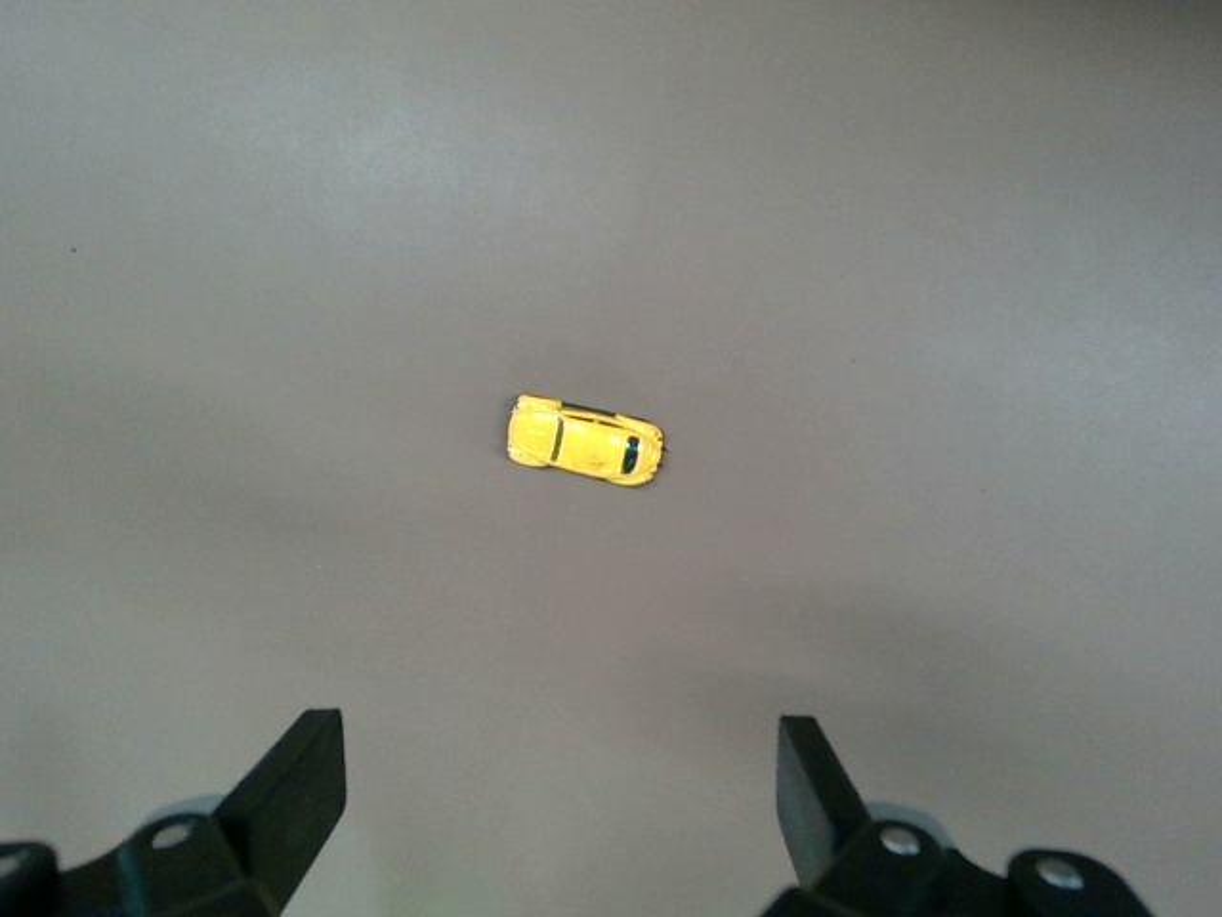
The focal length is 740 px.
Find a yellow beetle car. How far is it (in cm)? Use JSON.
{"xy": [554, 434], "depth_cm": 49.4}
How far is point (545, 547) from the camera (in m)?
0.536
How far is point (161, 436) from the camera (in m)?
0.542
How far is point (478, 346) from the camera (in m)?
0.518
